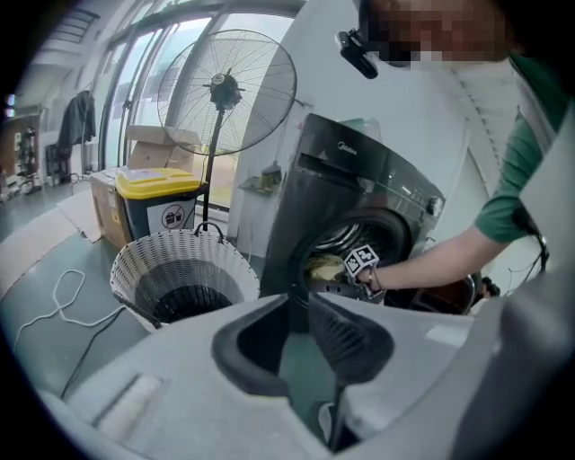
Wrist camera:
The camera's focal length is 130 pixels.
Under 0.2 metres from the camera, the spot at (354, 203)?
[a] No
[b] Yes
a
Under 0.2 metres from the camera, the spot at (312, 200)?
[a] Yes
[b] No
b
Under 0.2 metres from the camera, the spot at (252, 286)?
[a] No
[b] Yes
a
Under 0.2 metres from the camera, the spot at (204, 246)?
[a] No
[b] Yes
a
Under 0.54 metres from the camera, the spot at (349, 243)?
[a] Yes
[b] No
b
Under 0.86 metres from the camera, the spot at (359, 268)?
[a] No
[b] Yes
b
